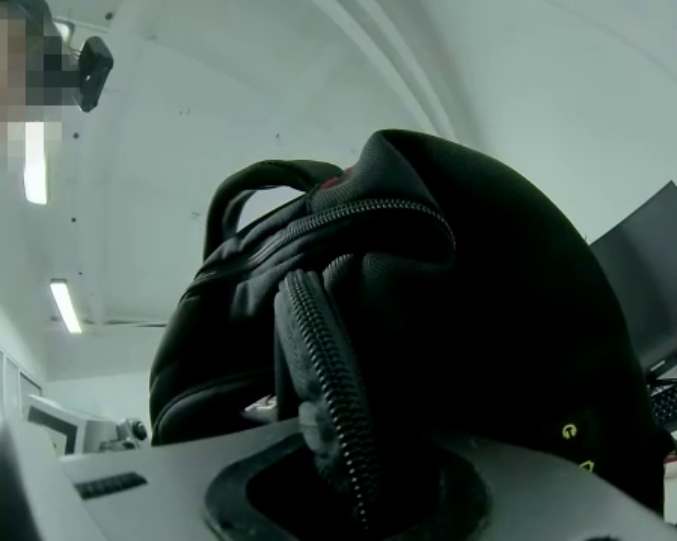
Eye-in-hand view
[request] Based on this photo, what's the distance between pixel (171, 279) and pixel (272, 101)?
A: 1.58m
B: 0.58m
C: 2.60m
D: 0.95m
[reply] C
[request] Find the distance between pixel (317, 133) and the camera.
A: 1.50m
B: 2.10m
[reply] B
[request] Where along the depth axis is pixel (217, 148), counting from the camera?
A: 1.17m
B: 1.85m
[reply] B
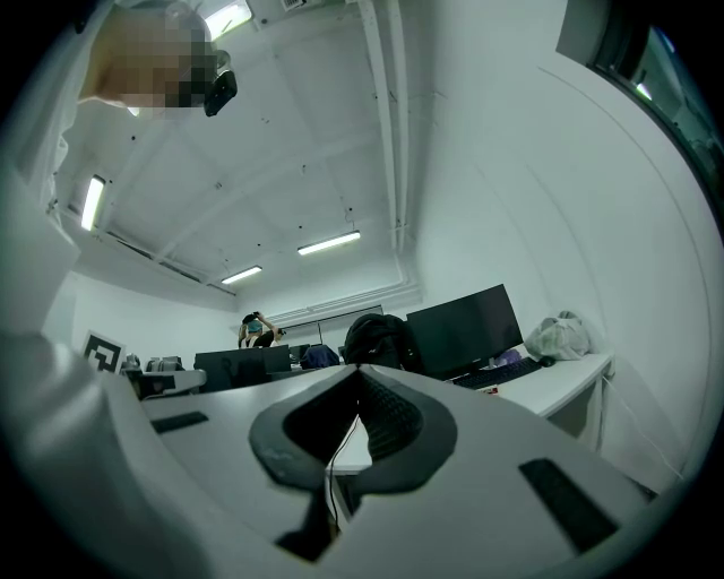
[request] Based on this photo, what's the distance between pixel (449, 286) and the backpack at (381, 337)?
A: 1.78m
B: 2.70m
[reply] A
[request] Find the distance between pixel (299, 183) and the camera.
A: 2.12m
B: 3.70m
[reply] A
[request] Where along the depth axis is the backpack at (381, 337), counting from the camera?
A: 0.69m
B: 1.01m
C: 1.47m
[reply] A
